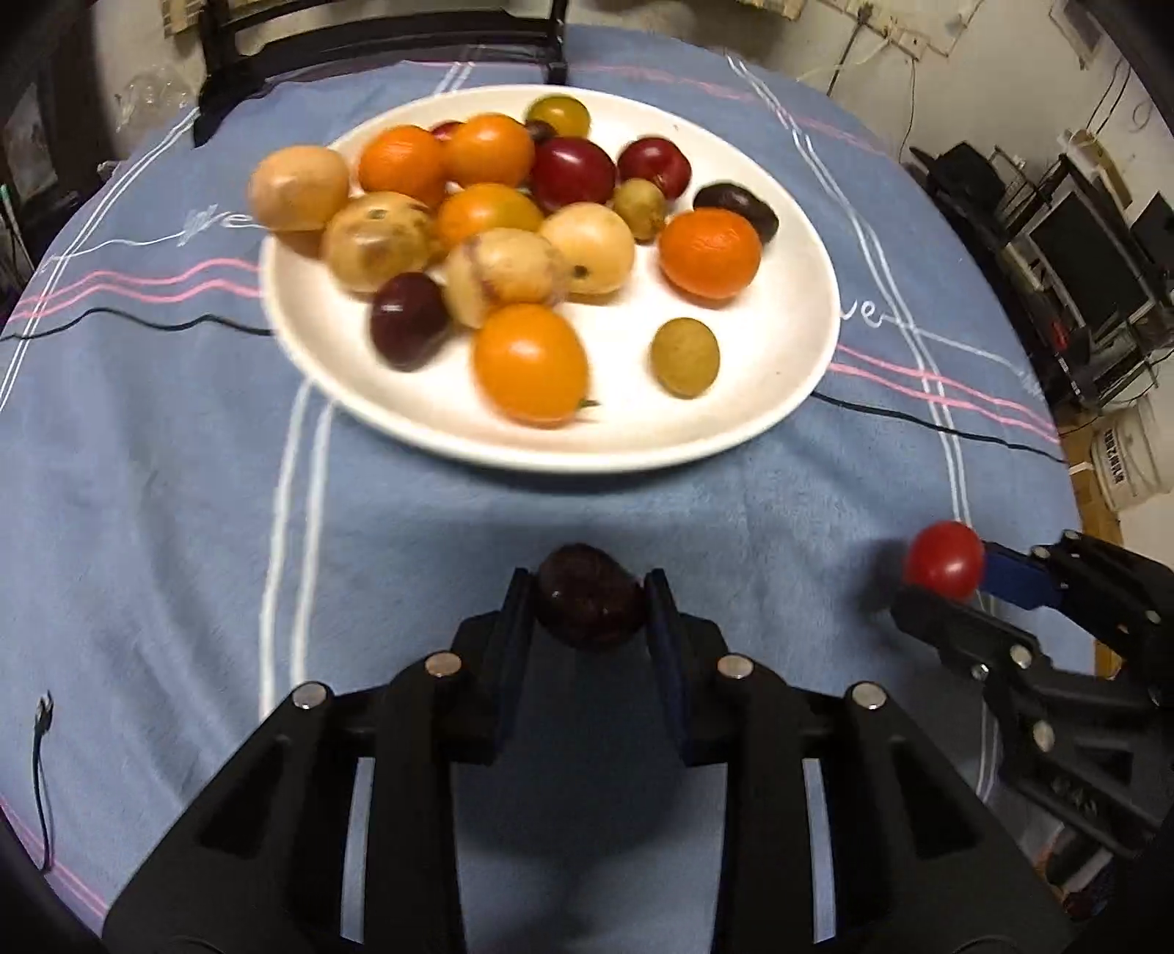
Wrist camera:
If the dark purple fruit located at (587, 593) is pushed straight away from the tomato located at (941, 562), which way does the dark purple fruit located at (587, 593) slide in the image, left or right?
Left.
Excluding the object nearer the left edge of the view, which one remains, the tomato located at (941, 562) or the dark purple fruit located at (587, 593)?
The tomato.
